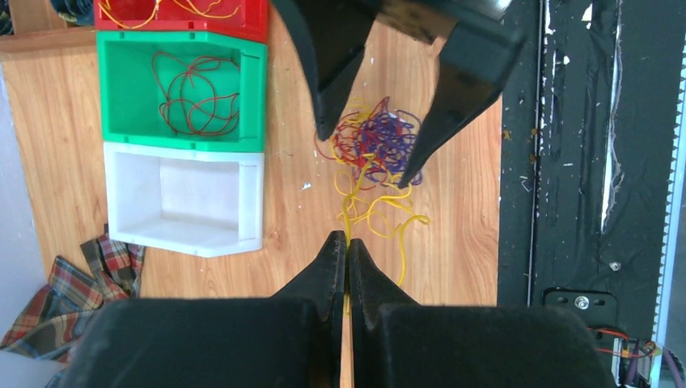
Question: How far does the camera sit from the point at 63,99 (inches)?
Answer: 19.9 inches

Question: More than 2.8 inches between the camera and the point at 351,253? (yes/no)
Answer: yes

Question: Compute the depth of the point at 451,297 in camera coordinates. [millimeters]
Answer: 418 millimeters

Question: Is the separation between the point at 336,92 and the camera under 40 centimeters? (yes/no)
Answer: yes

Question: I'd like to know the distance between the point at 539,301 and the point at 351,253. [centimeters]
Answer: 36.4 centimeters

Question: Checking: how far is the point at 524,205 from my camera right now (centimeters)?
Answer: 39.2 centimeters

